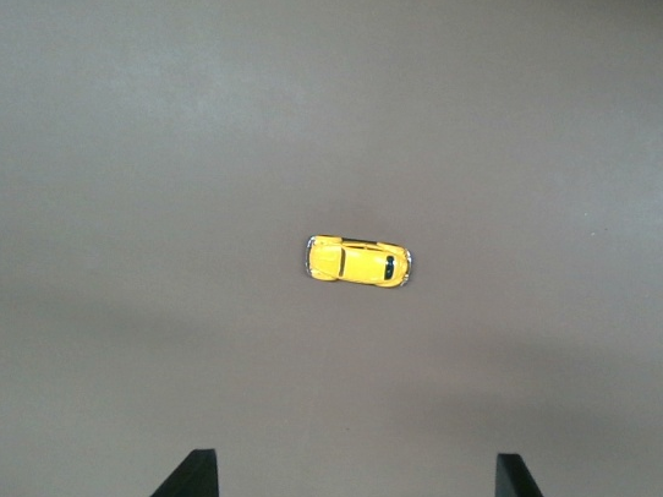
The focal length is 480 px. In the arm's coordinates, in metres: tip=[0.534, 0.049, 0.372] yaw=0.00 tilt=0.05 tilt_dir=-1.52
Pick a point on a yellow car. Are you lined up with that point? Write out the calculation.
Yellow car: pixel (333, 258)
Going straight down, the gripper lands at: (378, 289)
Offset right in the image ≈ -0.046 m
Offset up in the image ≈ 0.038 m
Image right, in the arm's axes = (cos(yaw), sin(yaw)) = (cos(0.00), sin(0.00)) = (1.000, 0.000)
Image up, in the arm's axes = (-sin(yaw), cos(yaw)) = (0.000, 1.000)
Move = offset right × image right + offset up × image up = -0.046 × (1.000, 0.000) + 0.038 × (0.000, 1.000) = (-0.046, 0.038) m
Target = tip + move = (0.534, 0.049) + (-0.046, 0.038) = (0.488, 0.087) m
Distance to move = √((-0.046)² + 0.038²) = 0.060 m
Lined up (within 0.02 m)? 0.060 ≥ 0.02, so no
